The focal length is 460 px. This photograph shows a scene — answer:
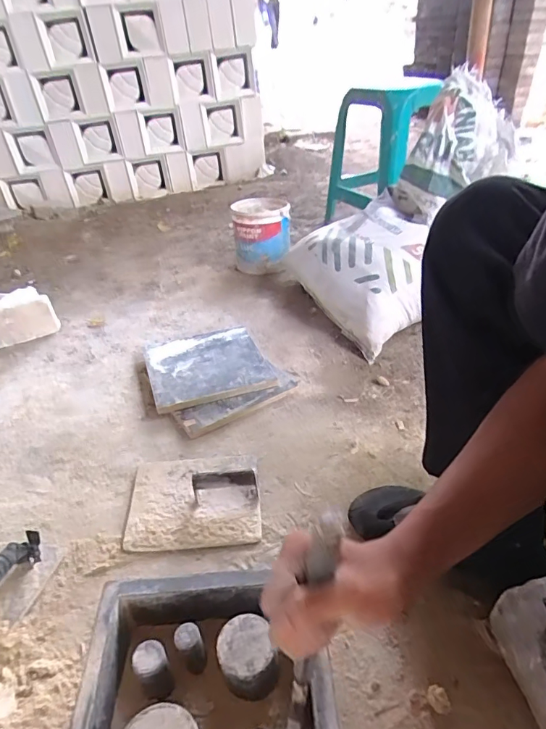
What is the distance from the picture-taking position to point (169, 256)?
1564 mm

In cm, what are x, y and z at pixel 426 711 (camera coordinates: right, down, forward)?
(16.8, 37.9, 50.1)

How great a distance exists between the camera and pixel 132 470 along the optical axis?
2.609 ft

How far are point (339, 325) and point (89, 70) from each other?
5.133ft

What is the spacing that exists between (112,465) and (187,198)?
159.7 cm

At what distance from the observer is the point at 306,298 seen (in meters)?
1.227

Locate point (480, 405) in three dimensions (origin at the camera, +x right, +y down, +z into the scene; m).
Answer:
(0.224, 0.044, 0.495)

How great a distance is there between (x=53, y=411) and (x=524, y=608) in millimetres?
839

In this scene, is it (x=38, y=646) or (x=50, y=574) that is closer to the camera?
(x=38, y=646)

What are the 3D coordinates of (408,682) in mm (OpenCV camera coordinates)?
(155, 364, 525)

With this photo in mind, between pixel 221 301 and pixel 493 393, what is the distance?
899 millimetres

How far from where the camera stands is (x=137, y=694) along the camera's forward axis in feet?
1.558

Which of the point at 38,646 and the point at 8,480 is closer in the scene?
the point at 38,646

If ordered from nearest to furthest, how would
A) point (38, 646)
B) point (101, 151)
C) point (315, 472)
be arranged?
1. point (38, 646)
2. point (315, 472)
3. point (101, 151)

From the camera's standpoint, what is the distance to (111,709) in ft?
1.479

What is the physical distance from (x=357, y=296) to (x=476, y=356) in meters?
0.540

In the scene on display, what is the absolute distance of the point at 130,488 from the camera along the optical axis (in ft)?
2.516

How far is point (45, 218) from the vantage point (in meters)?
1.834

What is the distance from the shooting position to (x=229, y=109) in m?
2.220

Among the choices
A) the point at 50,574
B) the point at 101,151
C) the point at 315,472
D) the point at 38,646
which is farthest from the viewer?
the point at 101,151

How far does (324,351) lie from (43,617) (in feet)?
2.339

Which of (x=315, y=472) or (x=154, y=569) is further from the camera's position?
(x=315, y=472)

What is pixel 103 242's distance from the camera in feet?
5.468
